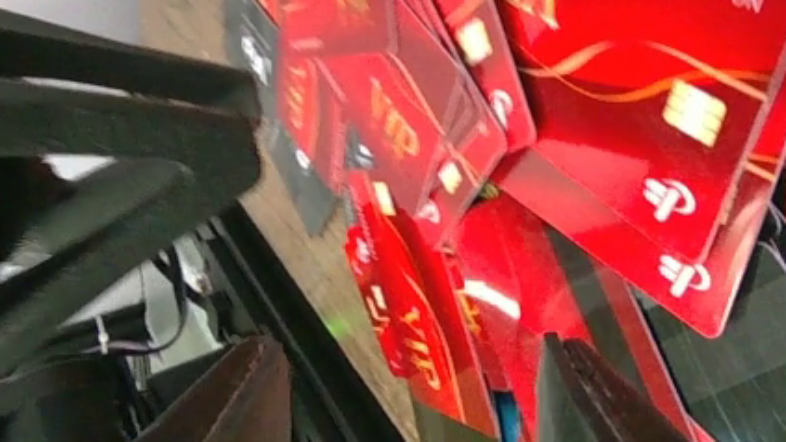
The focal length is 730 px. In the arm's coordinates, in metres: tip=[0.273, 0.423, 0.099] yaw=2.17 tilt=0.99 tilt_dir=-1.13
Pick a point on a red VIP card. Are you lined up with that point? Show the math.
Red VIP card: pixel (655, 39)
Going straight down, the gripper lands at: (722, 249)
Error right in the picture ≈ -0.020 m
Error up in the picture ≈ 0.035 m
Picture right, in the arm's axes = (cos(yaw), sin(yaw)) = (cos(2.17), sin(2.17)) = (-0.564, 0.826)
Picture up, in the arm's axes = (-sin(yaw), cos(yaw)) = (-0.826, -0.564)
Move = error right × picture right + error up × picture up = -0.020 × (-0.564, 0.826) + 0.035 × (-0.826, -0.564) = (-0.018, -0.036) m
Target = tip + move = (0.273, 0.423) + (-0.018, -0.036) = (0.255, 0.387) m
Distance to move = √((-0.018)² + (-0.036)²) = 0.040 m
Lined up (within 0.02 m)? 0.040 ≥ 0.02, so no
